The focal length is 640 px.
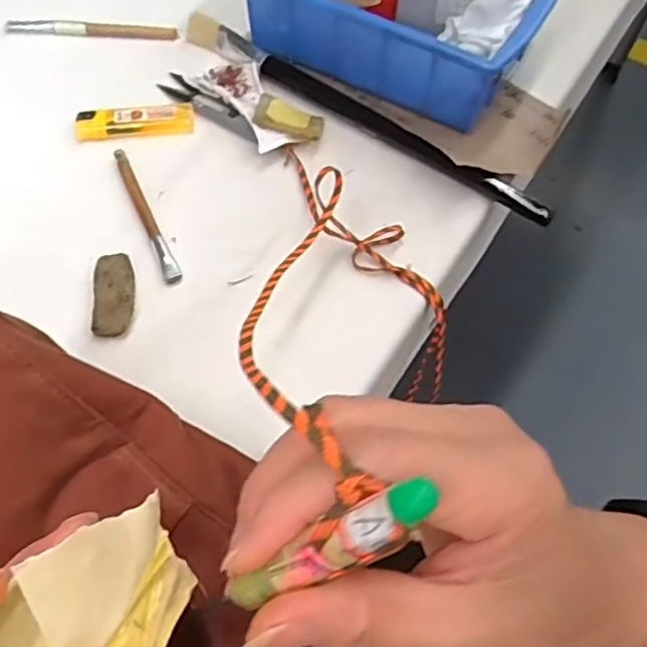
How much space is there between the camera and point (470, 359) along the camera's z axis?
1.819 meters

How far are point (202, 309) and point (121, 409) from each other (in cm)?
10.5

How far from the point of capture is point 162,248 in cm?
39.4

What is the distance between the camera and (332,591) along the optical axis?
0.157 meters

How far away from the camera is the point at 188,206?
1.361 ft

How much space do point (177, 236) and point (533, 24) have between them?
267 mm

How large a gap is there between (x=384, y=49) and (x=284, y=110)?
76mm

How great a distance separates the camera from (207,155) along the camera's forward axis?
43.6 cm

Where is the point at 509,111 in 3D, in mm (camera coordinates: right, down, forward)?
(133, -152, 456)

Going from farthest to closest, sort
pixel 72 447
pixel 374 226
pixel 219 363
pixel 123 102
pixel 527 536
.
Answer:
pixel 123 102
pixel 374 226
pixel 219 363
pixel 72 447
pixel 527 536

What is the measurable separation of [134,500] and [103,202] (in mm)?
211

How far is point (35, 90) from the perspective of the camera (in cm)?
46.4

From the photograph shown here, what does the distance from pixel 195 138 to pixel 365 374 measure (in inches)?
8.06

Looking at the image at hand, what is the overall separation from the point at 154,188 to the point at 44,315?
0.355 feet

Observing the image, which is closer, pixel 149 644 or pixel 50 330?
pixel 149 644

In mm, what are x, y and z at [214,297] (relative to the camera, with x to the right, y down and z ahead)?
(-65, -15, 382)

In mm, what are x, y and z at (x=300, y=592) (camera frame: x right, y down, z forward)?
(-5, 65, 156)

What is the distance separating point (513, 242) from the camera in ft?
5.145

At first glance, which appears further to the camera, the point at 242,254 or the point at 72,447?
the point at 242,254

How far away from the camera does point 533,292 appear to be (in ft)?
5.299

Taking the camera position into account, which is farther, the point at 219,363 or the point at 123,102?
the point at 123,102

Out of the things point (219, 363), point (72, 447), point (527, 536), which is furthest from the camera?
point (219, 363)

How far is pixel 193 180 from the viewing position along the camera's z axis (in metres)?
0.425
